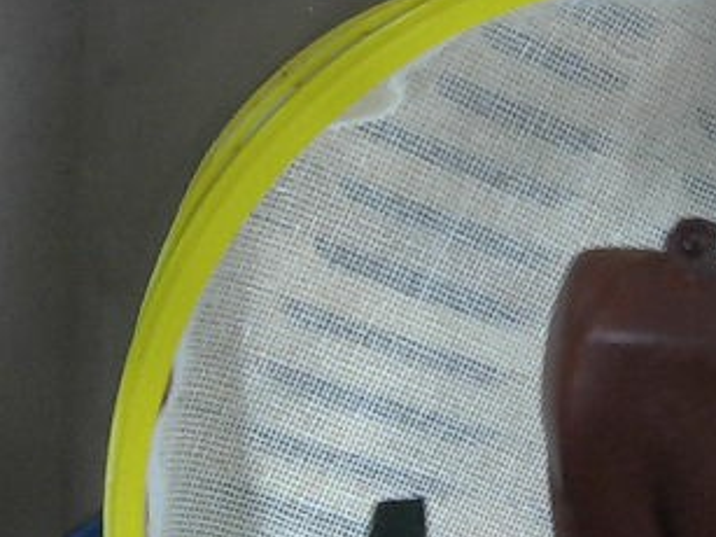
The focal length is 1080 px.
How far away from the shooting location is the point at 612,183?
232 mm

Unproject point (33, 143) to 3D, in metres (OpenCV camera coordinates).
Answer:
(-0.086, -0.034, 0.301)

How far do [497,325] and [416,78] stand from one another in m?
0.058

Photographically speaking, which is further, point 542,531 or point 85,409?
point 85,409

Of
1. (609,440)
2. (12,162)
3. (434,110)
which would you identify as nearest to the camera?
(609,440)

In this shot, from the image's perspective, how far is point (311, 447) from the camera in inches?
9.33

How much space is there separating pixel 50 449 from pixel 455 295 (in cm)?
14.5

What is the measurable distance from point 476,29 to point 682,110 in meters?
0.050

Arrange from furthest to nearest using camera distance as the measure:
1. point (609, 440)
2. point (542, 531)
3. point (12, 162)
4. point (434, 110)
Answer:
1. point (12, 162)
2. point (542, 531)
3. point (434, 110)
4. point (609, 440)

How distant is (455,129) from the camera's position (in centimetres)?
22.4

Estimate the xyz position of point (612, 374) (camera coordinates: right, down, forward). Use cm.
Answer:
(3.4, 1.4, 14.2)

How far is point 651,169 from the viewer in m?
0.232

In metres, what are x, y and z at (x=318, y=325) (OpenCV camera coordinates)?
(-0.008, 0.012, 0.231)

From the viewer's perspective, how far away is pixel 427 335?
23.6 cm

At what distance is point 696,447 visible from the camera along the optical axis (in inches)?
5.50

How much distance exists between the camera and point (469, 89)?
0.222 meters

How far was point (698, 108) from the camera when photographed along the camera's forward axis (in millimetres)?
228

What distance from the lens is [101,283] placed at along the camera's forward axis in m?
0.312

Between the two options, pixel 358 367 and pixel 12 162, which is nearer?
pixel 358 367

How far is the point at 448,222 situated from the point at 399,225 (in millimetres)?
11

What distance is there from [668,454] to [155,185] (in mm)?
198

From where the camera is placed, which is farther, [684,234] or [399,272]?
[399,272]

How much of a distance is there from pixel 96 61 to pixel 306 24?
0.187 feet
